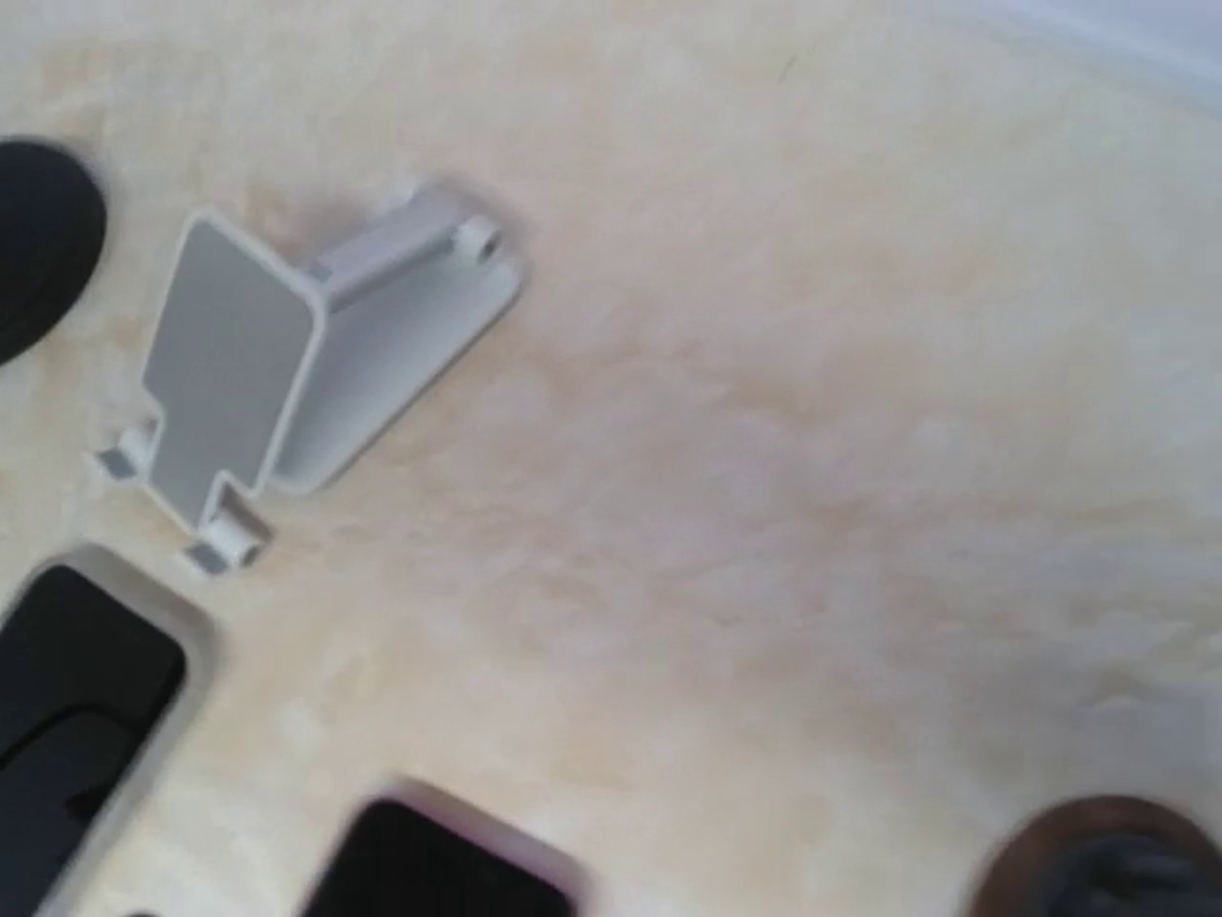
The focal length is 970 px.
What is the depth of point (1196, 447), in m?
0.305
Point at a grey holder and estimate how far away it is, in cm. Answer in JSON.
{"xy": [281, 367], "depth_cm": 26.4}
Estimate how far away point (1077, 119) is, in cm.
36.6
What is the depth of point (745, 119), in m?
0.368
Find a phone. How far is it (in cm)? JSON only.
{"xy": [401, 864], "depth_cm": 25.2}
